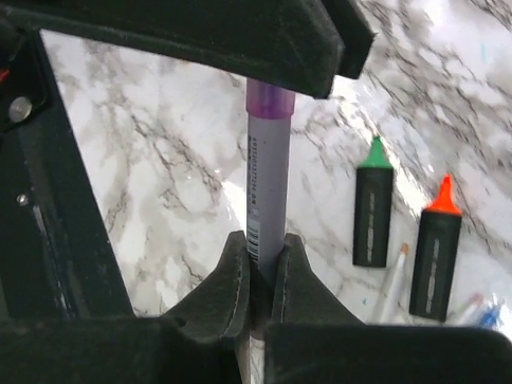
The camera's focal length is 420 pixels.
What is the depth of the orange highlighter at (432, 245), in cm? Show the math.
Real size ≈ 2.5 cm
Edges: (417, 243), (456, 249)
Size in the image = √((456 - 417)² + (249 - 243)²) = 39 px
Distance = focal length × real size / size in the image = 420 × 2.5 / 39 = 26.9 cm
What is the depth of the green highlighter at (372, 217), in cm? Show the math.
Real size ≈ 9.6 cm
Edges: (370, 267), (377, 137)
Size in the image = √((377 - 370)² + (267 - 137)²) = 130 px
Distance = focal length × real size / size in the image = 420 × 9.6 / 130 = 31.0 cm
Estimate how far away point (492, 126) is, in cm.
29.9
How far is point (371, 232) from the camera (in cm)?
29.5
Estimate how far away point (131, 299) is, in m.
0.355
